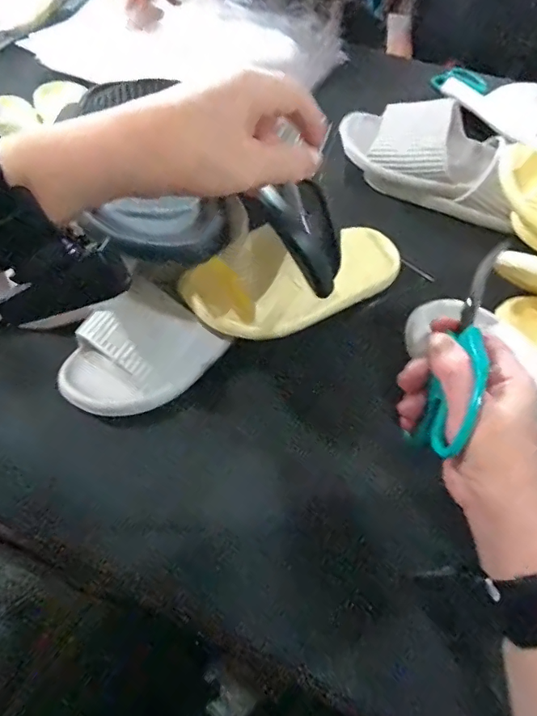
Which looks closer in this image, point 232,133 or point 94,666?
point 232,133

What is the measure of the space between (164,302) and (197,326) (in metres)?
0.038

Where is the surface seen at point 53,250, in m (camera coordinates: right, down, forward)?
(-0.115, -0.057, 0.261)

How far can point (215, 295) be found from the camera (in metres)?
0.484

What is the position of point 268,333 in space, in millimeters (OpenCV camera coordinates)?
(0, -24, 474)

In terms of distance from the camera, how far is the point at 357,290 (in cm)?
52.8

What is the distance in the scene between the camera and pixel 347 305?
528 millimetres

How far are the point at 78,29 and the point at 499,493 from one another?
3.259ft

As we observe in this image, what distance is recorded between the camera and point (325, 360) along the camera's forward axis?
19.06 inches

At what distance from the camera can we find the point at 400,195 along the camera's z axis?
2.141 feet

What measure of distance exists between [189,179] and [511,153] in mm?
498

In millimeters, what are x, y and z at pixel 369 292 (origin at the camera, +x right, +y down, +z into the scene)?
(112, -73, 540)

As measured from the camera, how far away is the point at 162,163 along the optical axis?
0.231 meters

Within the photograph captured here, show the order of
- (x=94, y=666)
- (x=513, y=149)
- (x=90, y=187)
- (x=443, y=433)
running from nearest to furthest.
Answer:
(x=90, y=187)
(x=443, y=433)
(x=94, y=666)
(x=513, y=149)

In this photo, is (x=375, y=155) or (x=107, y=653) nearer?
(x=107, y=653)

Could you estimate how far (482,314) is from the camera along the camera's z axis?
0.481 m

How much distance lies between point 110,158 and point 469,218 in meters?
0.531

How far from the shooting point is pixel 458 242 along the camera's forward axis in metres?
0.640

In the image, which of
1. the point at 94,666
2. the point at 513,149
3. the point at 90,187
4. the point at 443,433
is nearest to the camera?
the point at 90,187

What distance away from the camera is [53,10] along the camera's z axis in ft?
3.039

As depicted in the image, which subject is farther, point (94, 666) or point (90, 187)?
point (94, 666)

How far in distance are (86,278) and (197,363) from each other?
0.206 metres

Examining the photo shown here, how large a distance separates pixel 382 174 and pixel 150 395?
42.9cm
